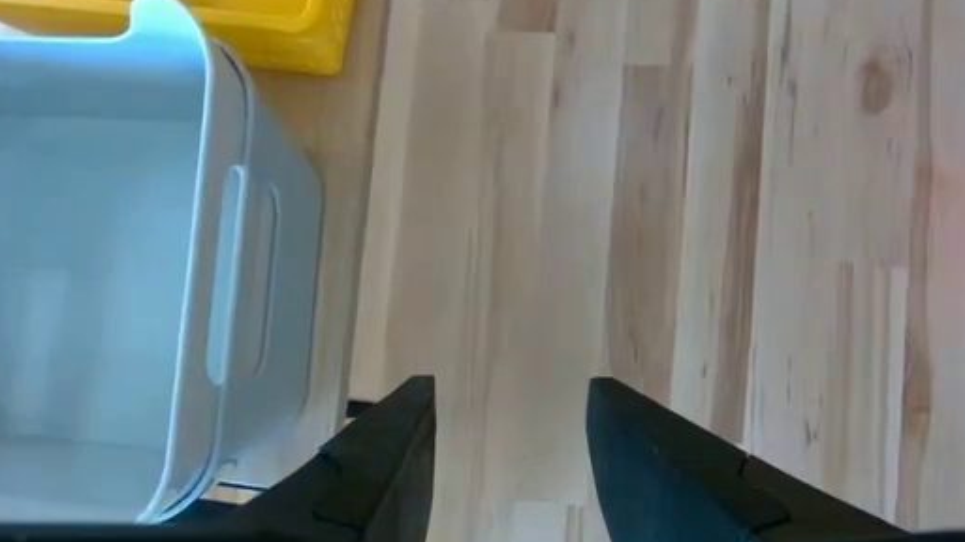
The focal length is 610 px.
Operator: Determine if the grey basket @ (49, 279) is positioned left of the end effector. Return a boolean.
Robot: true
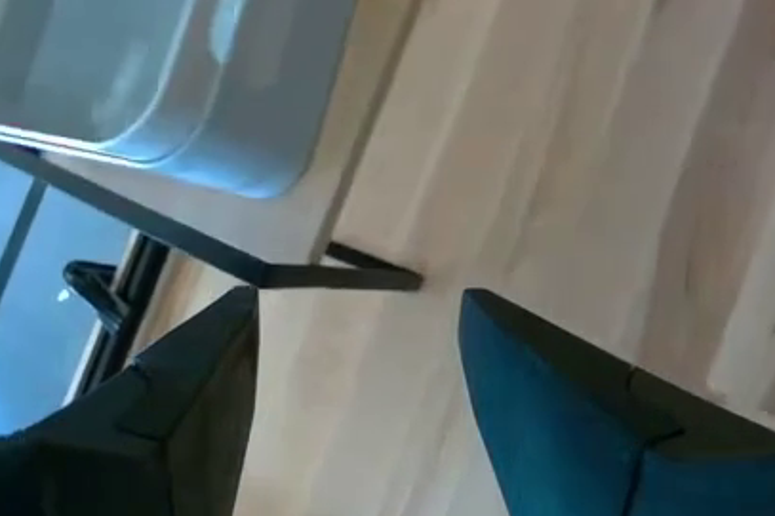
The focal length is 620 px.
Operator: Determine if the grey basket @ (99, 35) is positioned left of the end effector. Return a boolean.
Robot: true
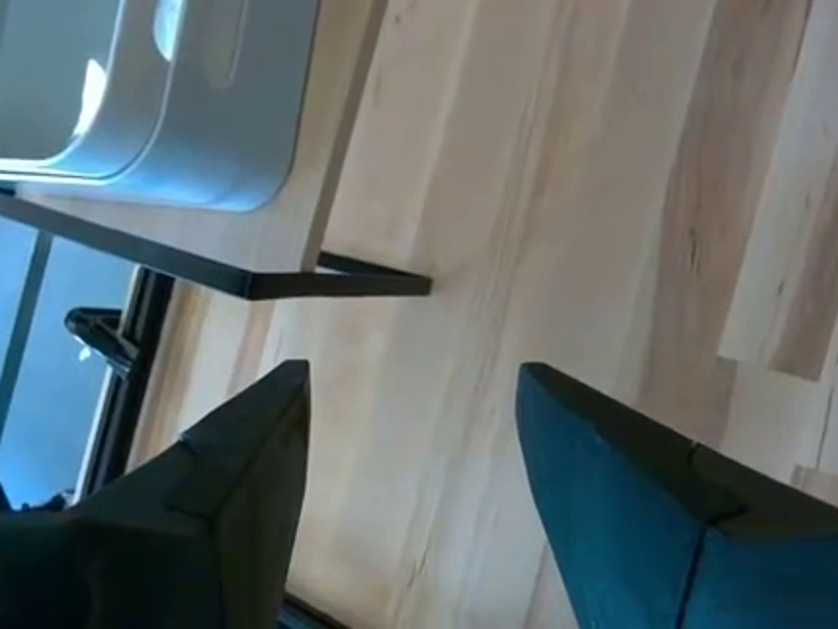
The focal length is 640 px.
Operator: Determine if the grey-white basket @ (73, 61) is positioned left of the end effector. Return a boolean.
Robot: true
